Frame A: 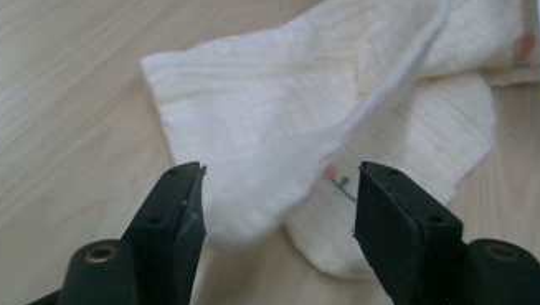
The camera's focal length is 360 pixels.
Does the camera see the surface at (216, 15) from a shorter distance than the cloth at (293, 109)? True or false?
False
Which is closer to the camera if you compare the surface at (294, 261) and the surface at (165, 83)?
surface at (294, 261)
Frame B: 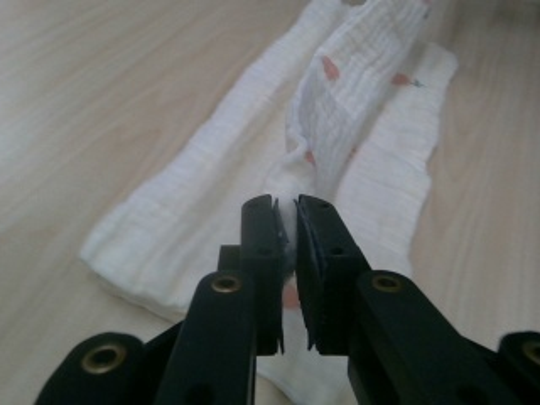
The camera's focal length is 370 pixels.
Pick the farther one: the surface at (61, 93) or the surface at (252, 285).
surface at (61, 93)
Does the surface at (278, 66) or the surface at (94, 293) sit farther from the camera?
surface at (278, 66)
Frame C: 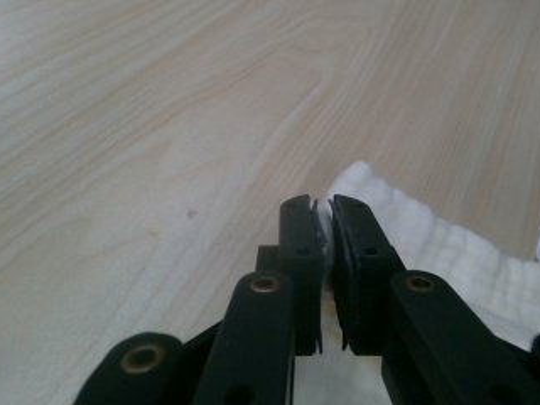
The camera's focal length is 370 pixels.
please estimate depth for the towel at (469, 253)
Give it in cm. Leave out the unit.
14.3
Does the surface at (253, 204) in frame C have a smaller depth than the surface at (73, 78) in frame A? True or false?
True
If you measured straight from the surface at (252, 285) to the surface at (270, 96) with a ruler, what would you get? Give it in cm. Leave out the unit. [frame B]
19.7
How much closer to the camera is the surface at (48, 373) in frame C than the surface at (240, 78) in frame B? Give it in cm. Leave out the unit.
15.2
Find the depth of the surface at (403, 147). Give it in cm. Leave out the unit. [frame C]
17.8
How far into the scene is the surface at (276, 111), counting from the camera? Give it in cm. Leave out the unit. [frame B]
23.7
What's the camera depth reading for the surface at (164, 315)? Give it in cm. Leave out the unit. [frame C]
11.6
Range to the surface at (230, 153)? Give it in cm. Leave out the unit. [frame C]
15.1
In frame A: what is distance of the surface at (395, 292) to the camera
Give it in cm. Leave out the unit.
8.1
